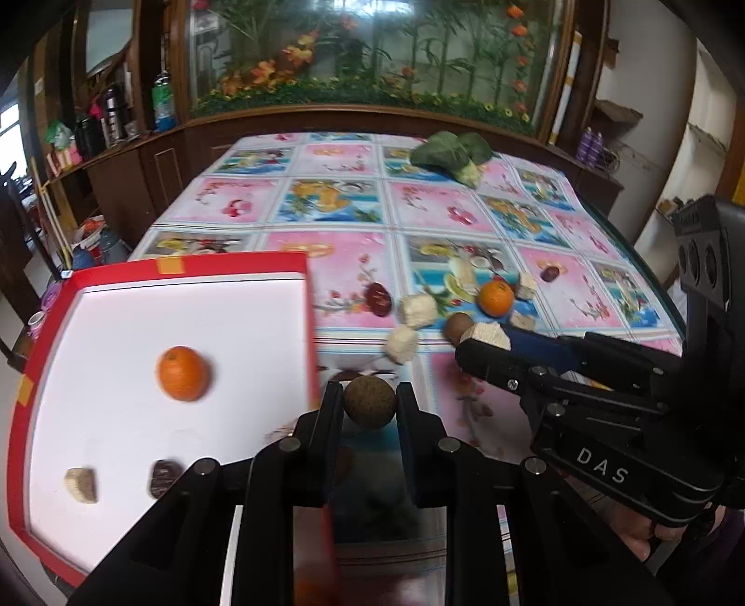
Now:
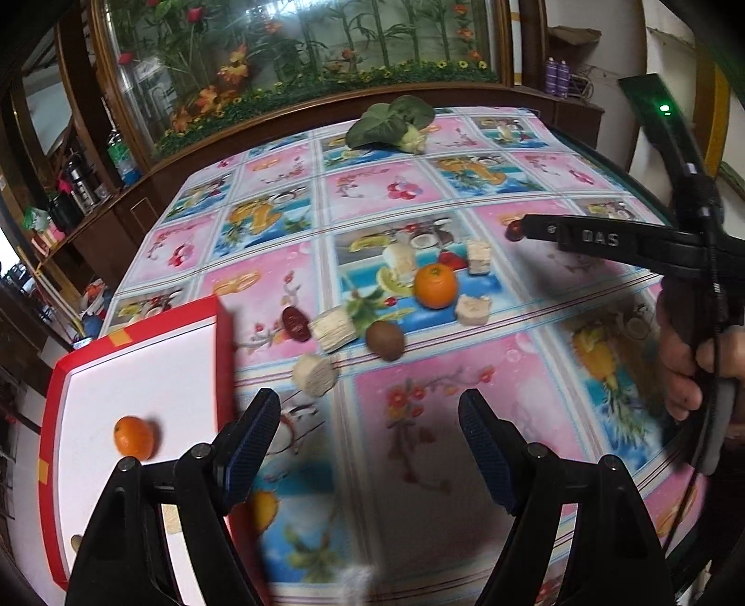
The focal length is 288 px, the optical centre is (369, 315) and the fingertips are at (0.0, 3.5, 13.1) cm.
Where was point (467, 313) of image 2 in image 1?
[518, 324]
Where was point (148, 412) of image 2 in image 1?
[203, 348]
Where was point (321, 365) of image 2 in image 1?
[413, 338]
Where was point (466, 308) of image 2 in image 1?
[518, 321]
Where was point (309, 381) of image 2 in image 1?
[403, 348]
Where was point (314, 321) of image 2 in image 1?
[407, 300]
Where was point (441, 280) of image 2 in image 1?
[505, 295]
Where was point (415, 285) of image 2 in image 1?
[479, 294]
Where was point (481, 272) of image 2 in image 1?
[525, 297]
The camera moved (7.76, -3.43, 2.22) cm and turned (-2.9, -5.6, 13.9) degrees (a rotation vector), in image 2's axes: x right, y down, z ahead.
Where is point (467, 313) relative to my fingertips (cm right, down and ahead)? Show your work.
Same point in image 1: (518, 324)
Lens distortion: too large to triangulate
Estimated depth ~ 18.1 cm
Right of the camera ~ 6.4 cm
Down from the camera ~ -0.1 cm
Offset = (right, down, depth) - fingertips = (6.4, -0.1, 18.1) - (0.0, 3.5, 13.1) = (6.4, -3.6, 5.0) cm
Between the fingers? no
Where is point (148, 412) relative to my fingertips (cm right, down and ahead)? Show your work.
Same point in image 1: (203, 348)
Lens distortion: too large to triangulate
Estimated depth ~ 16.8 cm
Right of the camera ~ -17.5 cm
Down from the camera ~ 7.7 cm
Offset = (right, down, depth) - fingertips = (-17.5, 7.7, 16.8) - (0.0, 3.5, 13.1) = (-17.5, 4.2, 3.7) cm
Between the fingers? no
